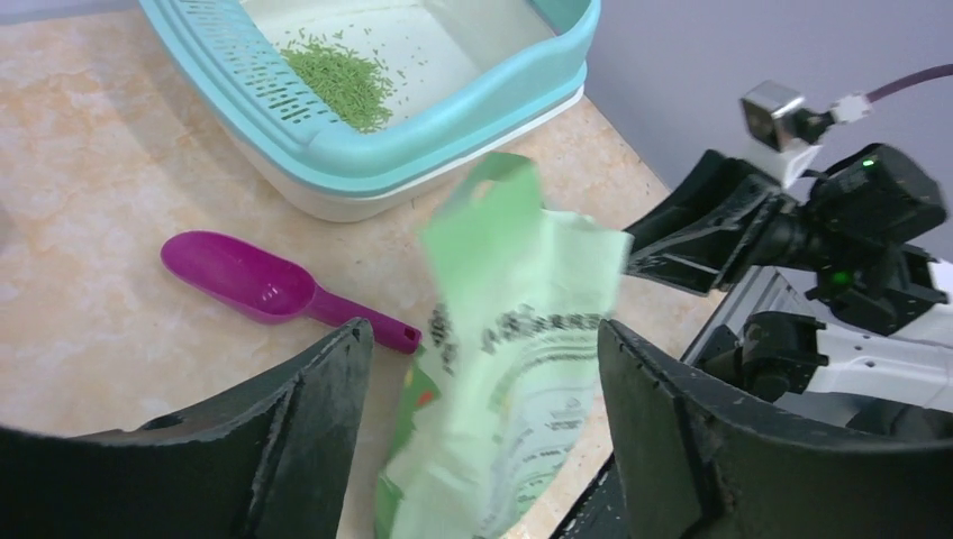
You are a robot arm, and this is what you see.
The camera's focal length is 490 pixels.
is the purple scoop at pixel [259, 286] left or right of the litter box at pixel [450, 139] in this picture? left
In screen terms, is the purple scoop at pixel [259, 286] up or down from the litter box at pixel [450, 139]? down
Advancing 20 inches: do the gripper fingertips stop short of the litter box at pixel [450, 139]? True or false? False.
